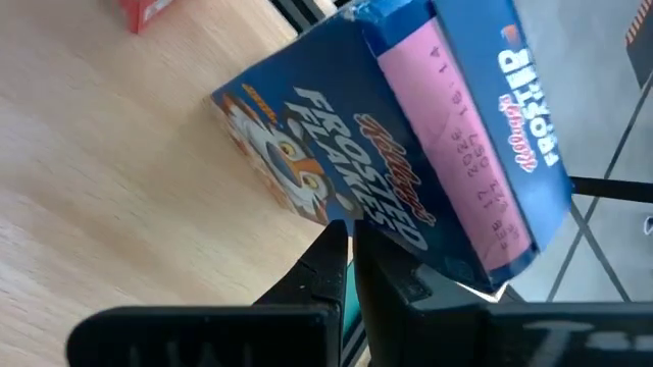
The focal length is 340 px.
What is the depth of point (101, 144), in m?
0.139
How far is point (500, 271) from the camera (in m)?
0.074
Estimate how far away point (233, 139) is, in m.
0.162
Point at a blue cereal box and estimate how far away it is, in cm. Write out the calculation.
Location: (363, 136)
Edge pixels: (302, 35), (502, 284)
Size in pixels = √((502 − 302)² + (284 − 35)²) = 319 px
Real size ≈ 7.0 cm
Depth = focal length × real size ÷ size in pixels = 340 × 7.0 ÷ 319 = 7.5 cm
